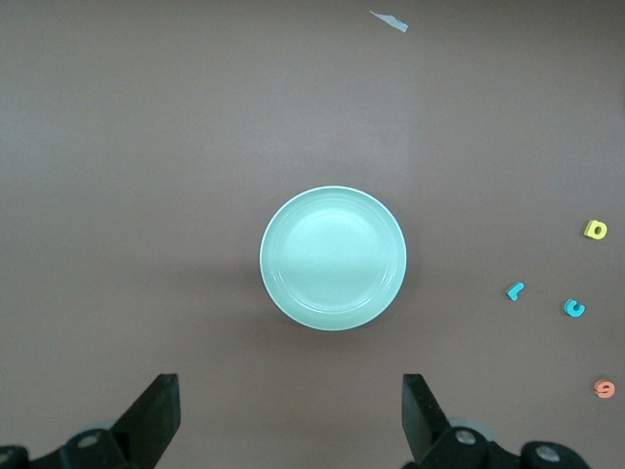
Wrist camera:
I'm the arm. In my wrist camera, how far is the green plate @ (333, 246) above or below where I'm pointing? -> up by 1.9 cm
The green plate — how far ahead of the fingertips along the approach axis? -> around 36.7 cm
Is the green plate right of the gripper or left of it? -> right
